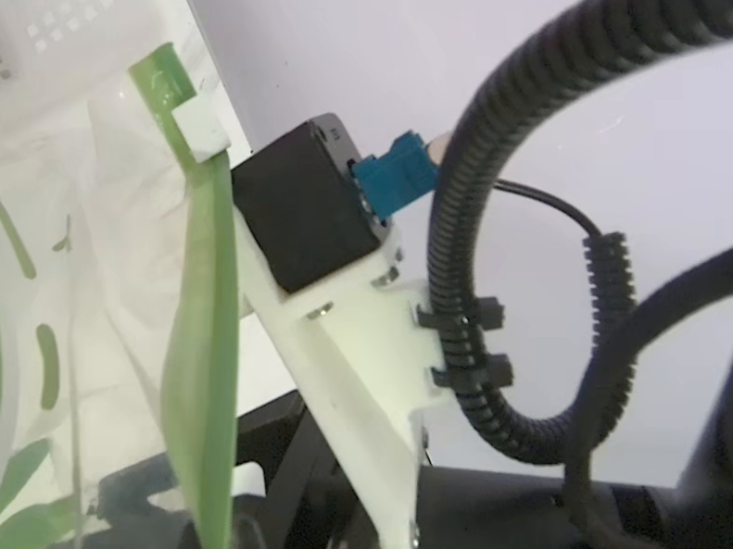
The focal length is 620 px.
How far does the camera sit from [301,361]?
0.147 meters

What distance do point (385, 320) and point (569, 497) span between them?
0.173ft

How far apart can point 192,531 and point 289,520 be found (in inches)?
2.68

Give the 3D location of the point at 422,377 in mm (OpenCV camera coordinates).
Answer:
(12, 23, 162)

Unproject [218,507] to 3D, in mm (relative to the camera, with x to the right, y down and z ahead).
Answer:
(-22, 32, 93)

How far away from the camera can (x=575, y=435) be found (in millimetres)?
157

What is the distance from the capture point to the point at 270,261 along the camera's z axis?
5.70 inches

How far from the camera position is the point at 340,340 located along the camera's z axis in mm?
157

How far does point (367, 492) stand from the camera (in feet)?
0.493

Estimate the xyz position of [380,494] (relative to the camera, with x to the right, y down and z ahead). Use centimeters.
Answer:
(0.1, 4.6, 15.0)

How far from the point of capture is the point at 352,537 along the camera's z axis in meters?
0.147

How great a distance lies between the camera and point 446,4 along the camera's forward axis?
1.763 feet

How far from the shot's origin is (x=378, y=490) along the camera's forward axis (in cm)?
15.0

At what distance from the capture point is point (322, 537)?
15.7 cm
